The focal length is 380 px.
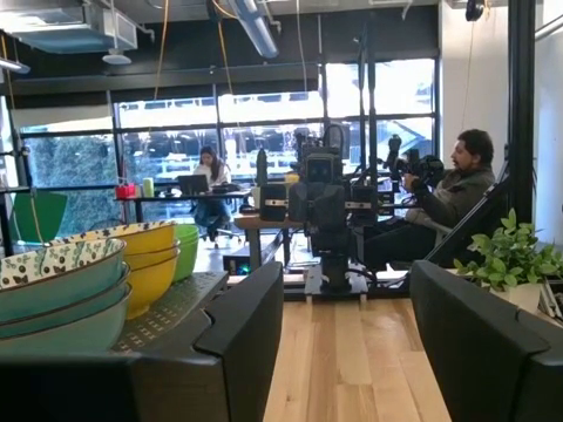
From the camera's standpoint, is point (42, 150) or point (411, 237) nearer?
point (411, 237)

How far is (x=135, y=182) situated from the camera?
418.7 centimetres

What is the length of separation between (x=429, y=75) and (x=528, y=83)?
335.9cm

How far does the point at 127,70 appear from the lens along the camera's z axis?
13.453 ft

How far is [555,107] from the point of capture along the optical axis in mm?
3101

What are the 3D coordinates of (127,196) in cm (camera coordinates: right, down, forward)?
(-151.3, -14.3, 389.2)

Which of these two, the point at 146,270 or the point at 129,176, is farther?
the point at 129,176

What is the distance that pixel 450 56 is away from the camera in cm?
347.5

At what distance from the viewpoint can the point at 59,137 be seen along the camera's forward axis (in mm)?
4250

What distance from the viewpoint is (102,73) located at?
4134 mm

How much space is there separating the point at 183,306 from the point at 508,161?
62.5 centimetres

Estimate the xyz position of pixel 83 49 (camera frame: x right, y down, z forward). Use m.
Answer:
(-1.960, -1.608, 3.958)

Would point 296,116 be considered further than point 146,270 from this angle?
Yes

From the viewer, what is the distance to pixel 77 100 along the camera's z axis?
420.0cm

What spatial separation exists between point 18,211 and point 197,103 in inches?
89.12

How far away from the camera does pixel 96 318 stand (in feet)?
0.797

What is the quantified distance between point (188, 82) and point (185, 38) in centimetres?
44.5
